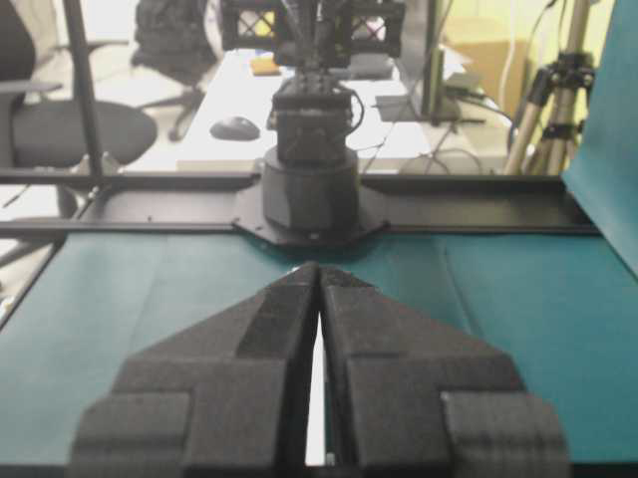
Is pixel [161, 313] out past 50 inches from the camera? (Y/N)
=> N
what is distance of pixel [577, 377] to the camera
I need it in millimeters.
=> 579 millimeters
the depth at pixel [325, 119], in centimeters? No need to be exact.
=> 72 centimeters
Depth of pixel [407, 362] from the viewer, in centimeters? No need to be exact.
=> 9 centimeters
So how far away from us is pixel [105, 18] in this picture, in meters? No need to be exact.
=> 2.99 meters
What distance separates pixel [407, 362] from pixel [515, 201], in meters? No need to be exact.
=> 0.86 meters
